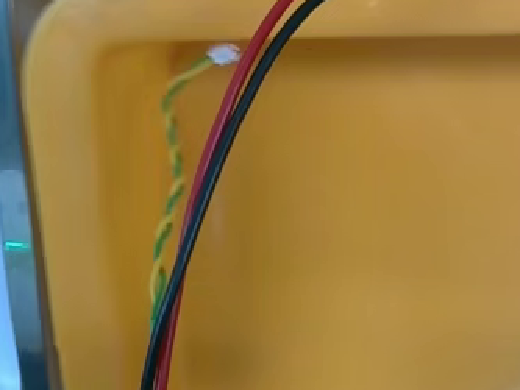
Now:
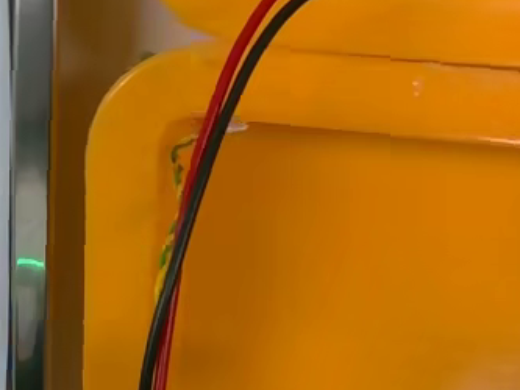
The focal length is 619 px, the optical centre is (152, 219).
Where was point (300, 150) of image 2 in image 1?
[277, 84]
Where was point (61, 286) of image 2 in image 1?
hidden
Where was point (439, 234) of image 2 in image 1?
[435, 159]
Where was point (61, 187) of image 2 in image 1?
hidden
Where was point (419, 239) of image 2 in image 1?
[414, 166]
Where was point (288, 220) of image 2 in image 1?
[274, 159]
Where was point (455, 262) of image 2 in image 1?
[455, 188]
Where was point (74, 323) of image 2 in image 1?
hidden
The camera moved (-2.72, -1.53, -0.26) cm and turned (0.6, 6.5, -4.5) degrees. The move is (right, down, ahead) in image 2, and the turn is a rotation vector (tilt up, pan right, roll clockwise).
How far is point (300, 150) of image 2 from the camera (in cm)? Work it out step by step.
Match in image 1: (277, 84)
Lens distortion: small
With the camera's turn undone = (277, 84) rotated by (-0.6, -6.5, 4.5) degrees = (215, 100)
Disparity in x = 215 - 300 = -85 px
Pixels from centre = 215 - 152 = 63 px
Depth = (focal length * move right - pixels from centre * move ahead) / disparity = (619 * (-2.72) - 63 * (-0.26)) / (-85) = (-1683.68 - (-16.38)) / (-85) = -1667.3 / (-85) = 19.6 cm
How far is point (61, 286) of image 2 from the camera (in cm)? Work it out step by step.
Match in image 1: hidden, so can't triangulate
Depth: about 22.9 cm
